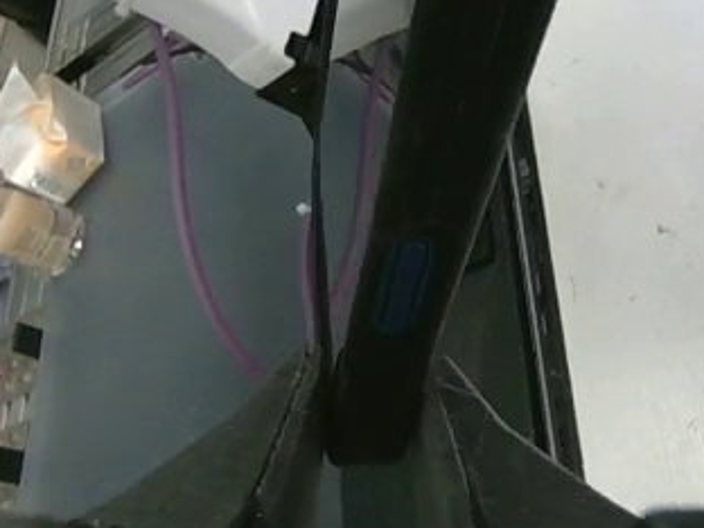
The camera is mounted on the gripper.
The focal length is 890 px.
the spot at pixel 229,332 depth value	64.9 cm
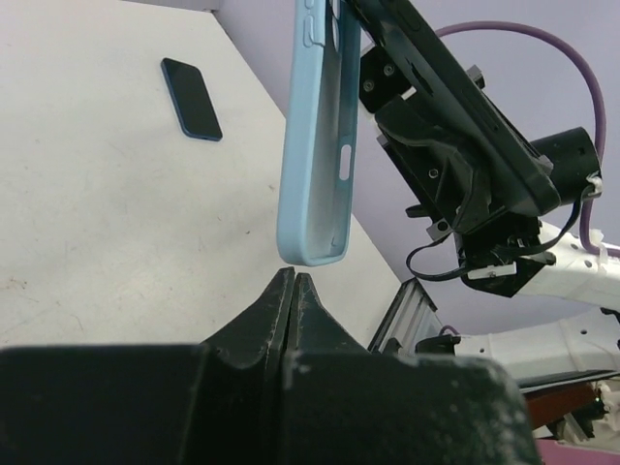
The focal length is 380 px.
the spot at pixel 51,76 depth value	45.4 cm
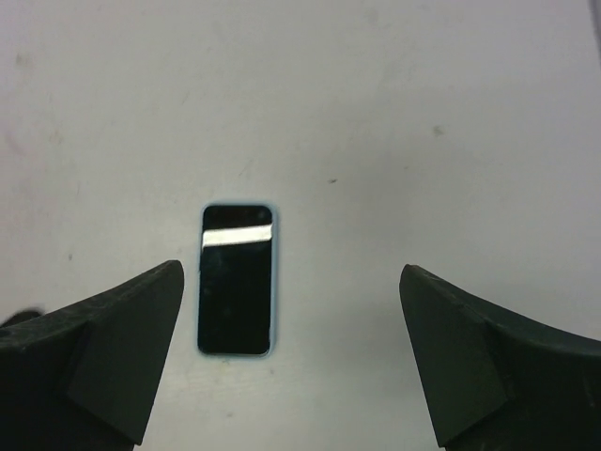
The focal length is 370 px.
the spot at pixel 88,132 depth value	38.3 cm
